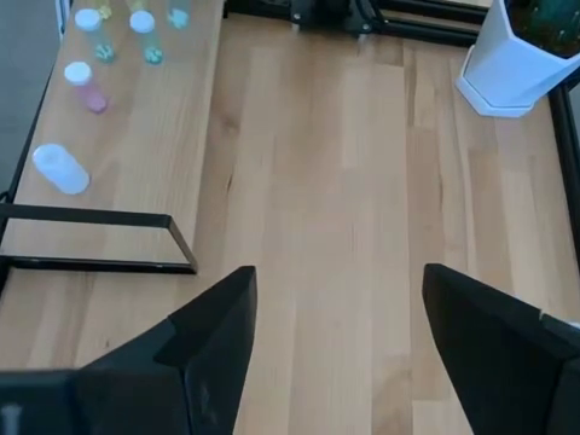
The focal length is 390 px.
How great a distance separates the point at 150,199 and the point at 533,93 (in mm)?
538

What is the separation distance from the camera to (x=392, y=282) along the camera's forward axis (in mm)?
489

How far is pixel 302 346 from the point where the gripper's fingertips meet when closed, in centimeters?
37.1

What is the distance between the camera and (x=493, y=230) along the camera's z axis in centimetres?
52.5

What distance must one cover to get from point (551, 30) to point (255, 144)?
0.41 m

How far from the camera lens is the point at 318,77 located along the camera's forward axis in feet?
1.92

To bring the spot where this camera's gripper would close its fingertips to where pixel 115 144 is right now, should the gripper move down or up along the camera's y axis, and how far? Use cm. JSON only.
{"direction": "up", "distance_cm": 10.5}

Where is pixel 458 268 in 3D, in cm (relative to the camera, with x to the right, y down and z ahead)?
(22.2, 6.7, 50.2)

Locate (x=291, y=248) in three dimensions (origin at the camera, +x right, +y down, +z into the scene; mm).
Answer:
(3, 39, 493)

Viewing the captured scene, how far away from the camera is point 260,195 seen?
1.682ft

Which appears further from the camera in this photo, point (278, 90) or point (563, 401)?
point (278, 90)

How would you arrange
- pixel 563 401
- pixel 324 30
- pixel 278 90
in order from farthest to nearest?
pixel 324 30, pixel 278 90, pixel 563 401

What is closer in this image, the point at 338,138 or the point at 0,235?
the point at 0,235

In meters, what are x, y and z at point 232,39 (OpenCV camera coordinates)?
(-0.087, -0.272, 0.593)

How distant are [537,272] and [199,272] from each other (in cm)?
44.4

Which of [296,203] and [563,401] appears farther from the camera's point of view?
[296,203]

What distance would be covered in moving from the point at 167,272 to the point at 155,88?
9.16 inches

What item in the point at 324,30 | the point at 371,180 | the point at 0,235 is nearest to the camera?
the point at 0,235

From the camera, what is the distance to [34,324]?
17.28 inches

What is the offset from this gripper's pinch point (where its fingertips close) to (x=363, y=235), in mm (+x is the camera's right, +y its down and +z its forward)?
(81, 5, 398)

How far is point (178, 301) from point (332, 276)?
0.614ft

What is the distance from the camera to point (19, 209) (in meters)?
0.29

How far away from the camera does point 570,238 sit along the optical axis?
53.1 centimetres

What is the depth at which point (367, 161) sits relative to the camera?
0.54 metres

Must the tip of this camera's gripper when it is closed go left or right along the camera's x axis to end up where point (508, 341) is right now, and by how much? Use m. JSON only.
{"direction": "right", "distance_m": 0.024}

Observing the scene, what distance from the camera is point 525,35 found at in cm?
48.5

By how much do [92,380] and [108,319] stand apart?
462mm
